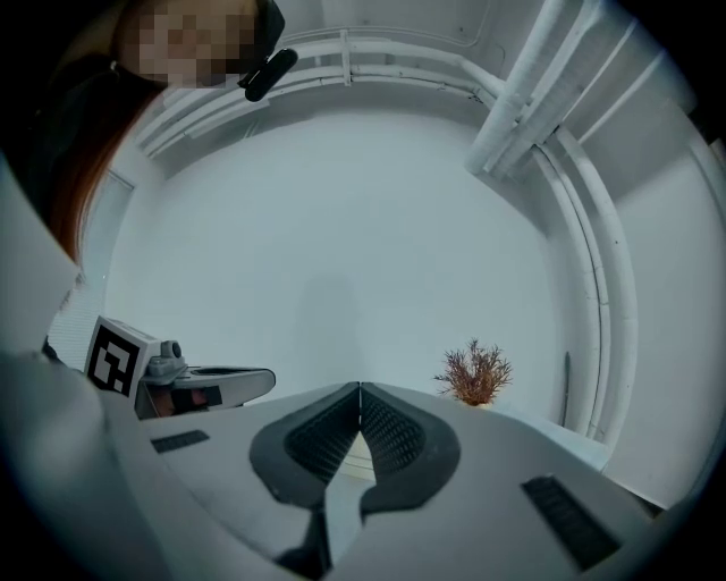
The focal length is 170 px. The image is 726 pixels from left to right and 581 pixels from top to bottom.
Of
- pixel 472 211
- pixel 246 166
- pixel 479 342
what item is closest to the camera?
pixel 479 342

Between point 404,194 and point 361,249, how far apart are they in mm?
385

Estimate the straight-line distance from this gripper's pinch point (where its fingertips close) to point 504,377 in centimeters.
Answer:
52.0

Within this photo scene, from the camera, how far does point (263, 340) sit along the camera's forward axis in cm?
72.6

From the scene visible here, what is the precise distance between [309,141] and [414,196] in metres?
0.818

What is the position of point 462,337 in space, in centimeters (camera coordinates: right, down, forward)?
(44.5, 18.9, 69.4)

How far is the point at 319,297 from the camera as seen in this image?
29.39 inches

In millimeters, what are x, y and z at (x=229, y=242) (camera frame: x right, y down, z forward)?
(-759, -304, 809)

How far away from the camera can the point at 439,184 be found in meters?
0.806

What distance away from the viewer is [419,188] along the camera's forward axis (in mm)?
805

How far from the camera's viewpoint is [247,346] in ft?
2.377

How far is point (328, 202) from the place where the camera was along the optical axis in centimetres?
81.1

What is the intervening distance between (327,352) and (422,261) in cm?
58.7

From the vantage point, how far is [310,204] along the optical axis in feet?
2.670

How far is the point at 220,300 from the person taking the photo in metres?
0.764

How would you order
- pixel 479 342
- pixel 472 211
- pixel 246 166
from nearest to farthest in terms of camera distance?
pixel 479 342 < pixel 472 211 < pixel 246 166

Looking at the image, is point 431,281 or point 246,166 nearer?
point 431,281

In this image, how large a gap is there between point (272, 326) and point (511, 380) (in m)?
1.115

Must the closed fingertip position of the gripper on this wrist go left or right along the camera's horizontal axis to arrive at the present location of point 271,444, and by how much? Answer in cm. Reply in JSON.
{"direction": "left", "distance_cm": 2.4}

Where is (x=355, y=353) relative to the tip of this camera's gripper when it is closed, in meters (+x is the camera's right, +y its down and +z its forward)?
(-0.024, 0.194, 0.600)

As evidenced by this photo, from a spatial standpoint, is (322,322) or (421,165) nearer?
(322,322)

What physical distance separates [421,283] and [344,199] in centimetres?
57.3

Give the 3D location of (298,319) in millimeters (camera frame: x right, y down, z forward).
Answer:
(-287, 107, 736)

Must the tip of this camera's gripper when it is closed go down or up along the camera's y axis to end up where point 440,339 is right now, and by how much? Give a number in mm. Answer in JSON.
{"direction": "down", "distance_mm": 141}

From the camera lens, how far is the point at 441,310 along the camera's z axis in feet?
2.351

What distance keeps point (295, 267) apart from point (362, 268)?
1.038 feet

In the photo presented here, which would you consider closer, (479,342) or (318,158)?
(479,342)
